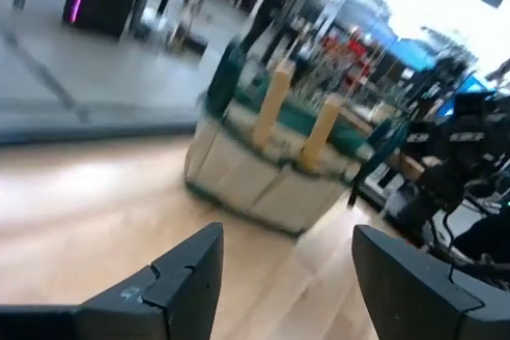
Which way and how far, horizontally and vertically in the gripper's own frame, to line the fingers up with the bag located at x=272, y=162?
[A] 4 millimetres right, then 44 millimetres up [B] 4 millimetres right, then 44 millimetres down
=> [B]
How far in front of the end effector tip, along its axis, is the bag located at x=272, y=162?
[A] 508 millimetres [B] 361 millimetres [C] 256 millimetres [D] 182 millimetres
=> [C]
